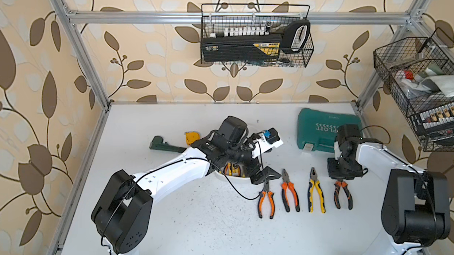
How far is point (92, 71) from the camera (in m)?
1.116
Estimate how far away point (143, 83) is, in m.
1.180
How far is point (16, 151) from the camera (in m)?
0.735
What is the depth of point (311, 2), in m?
0.912
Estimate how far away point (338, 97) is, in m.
1.239
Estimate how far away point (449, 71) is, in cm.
75.9
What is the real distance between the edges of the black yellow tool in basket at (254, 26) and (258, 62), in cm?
11.2
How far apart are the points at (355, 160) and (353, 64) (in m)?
0.565
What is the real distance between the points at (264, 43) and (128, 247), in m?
0.668
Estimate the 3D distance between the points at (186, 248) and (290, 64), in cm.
69.1
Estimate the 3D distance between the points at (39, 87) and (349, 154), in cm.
93.8
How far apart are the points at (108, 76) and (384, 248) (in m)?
1.118
